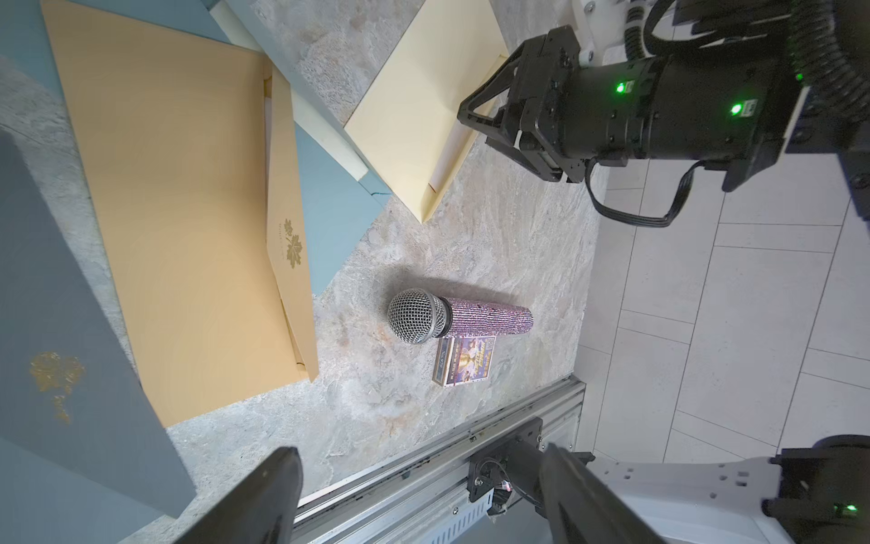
Measured along the approach axis, the fingertips are short of the paper at [161, 89] by 134 millimeters.
The TCP, moving up or down in the tool frame to center on the paper at [161, 89], needs to go 104 millimeters up.
To grasp the paper at [161, 89], the jaws have to slide left.
